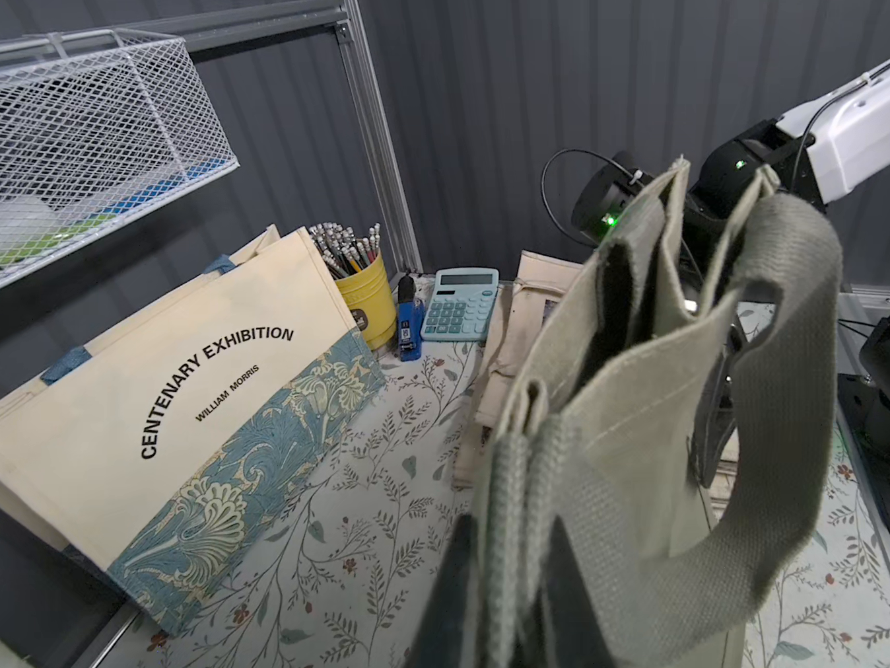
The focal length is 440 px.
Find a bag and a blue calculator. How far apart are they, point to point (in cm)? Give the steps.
Bag: at (146, 455), depth ≈ 43.1 cm
Blue calculator: at (463, 295), depth ≈ 78.5 cm
Difference in the image plane ≈ 30.8 cm
Depth difference = 78.5 - 43.1 = 35.4 cm
Total distance = sqrt(difference in the image plane^2 + depth difference^2) = sqrt(30.8^2 + 35.4^2) = 46.9 cm
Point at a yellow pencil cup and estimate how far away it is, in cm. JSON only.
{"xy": [367, 293], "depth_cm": 64.5}
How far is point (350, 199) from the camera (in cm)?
78.7
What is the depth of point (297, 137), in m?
0.662
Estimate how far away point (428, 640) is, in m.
0.064
